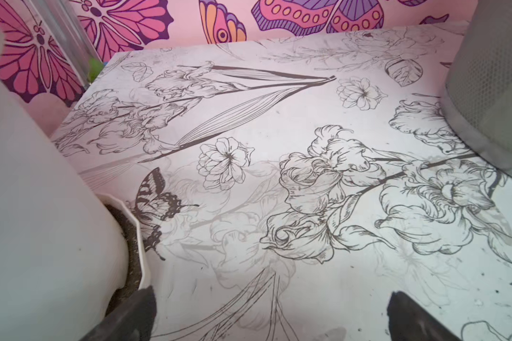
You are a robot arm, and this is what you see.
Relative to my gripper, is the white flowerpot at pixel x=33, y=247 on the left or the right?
The answer is left.

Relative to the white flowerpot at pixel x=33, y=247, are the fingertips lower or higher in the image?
In the image, the fingertips appear lower than the white flowerpot at pixel x=33, y=247.

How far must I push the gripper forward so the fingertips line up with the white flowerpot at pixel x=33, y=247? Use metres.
I'd say 0.012 m.

